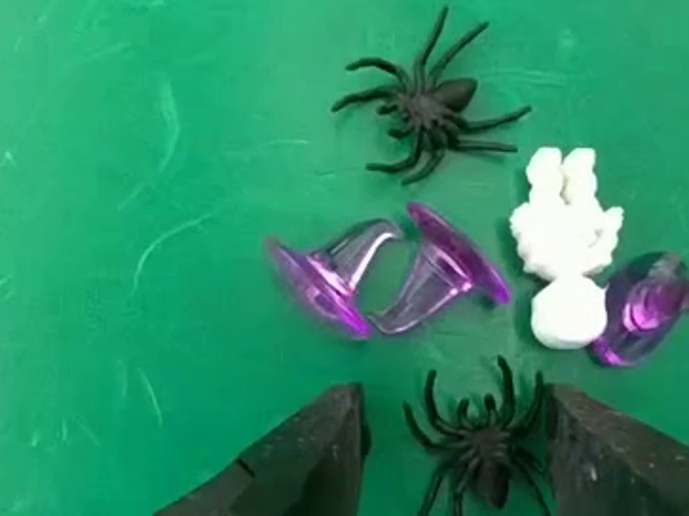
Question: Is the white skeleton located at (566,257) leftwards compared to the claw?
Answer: nope

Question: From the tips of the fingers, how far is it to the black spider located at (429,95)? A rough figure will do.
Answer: approx. 0.06 m

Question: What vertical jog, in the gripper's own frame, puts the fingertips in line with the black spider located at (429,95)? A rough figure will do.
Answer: up: 0.05 m

